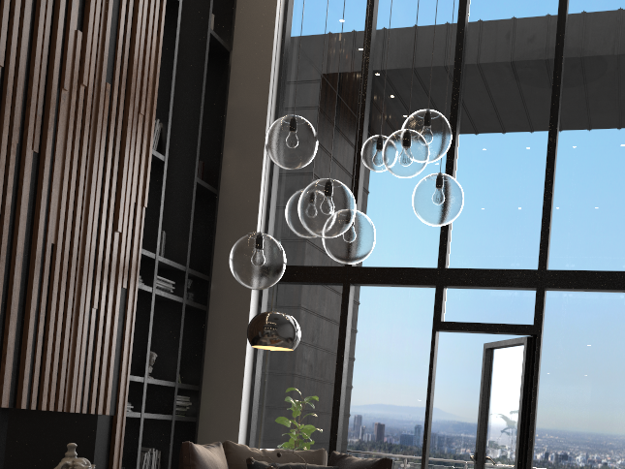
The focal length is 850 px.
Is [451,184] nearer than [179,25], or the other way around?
[451,184]

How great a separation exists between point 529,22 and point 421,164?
4.86 m

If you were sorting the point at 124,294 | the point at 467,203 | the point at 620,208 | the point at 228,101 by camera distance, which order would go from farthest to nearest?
1. the point at 228,101
2. the point at 467,203
3. the point at 620,208
4. the point at 124,294

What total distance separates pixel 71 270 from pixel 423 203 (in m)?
2.88

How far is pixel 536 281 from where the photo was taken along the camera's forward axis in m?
7.12

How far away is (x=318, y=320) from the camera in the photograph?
25.7 feet

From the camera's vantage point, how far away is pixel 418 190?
3.93 m

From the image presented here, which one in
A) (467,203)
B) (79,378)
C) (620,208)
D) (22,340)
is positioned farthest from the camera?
(467,203)

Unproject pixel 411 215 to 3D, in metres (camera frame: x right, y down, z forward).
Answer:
(0.89, -0.16, 7.76)

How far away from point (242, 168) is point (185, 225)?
86 cm

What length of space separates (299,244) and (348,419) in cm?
171

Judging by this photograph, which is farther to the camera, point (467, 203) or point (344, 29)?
point (344, 29)

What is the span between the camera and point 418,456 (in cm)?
720

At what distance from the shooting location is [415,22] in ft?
26.9

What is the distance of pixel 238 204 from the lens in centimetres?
810

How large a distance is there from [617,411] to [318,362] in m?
2.65

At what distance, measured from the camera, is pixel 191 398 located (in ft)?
25.5

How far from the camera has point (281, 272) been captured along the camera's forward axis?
3.57 metres

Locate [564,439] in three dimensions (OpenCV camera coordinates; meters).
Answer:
(2.09, 1.67, 6.82)

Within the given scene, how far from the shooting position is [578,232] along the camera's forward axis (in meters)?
7.21

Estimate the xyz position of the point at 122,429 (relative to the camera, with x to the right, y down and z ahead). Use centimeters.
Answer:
(-144, 146, 629)

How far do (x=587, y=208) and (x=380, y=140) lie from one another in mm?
3731

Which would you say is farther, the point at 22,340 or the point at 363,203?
the point at 363,203
